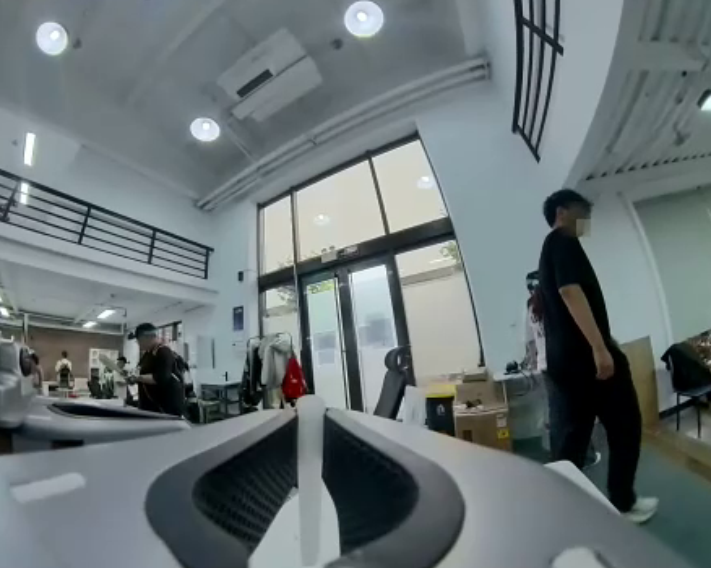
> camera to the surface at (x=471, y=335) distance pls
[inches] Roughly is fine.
From where the picture was taken, the surface at (x=471, y=335) is about 118 in away.
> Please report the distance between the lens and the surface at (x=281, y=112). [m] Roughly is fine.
The depth of the surface at (x=281, y=112) is 4.00 m.
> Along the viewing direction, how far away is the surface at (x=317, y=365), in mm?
From the viewpoint of this photo, the surface at (x=317, y=365) is 3725 mm away.
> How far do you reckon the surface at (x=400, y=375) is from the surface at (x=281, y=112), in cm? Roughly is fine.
From the surface at (x=400, y=375) to the surface at (x=281, y=112) it is 491 cm.
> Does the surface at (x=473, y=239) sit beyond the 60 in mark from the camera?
Yes
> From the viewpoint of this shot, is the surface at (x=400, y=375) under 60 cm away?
No
